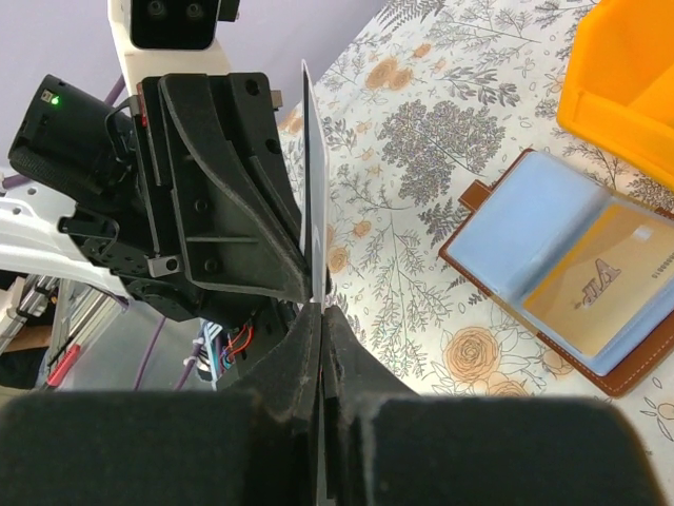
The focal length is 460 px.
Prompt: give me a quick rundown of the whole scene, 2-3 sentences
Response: A black gripper is holding a thin, flat item nearly edge-on above a table with a floral-patterned cover. On the right, an open brown card holder with clear sleeves has a yellow VIP card in it, and part of an orange plastic bin is in the top right corner. On the left there's robot hardware, some wiring and a cluttered background.

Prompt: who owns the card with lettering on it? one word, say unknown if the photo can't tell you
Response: Unknown

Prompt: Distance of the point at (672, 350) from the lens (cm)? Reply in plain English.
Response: I'd estimate 23.9 centimeters.

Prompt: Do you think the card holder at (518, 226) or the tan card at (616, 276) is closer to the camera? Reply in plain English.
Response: The tan card is closest.

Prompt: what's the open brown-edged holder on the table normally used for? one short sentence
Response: It's used to store and carry cards.

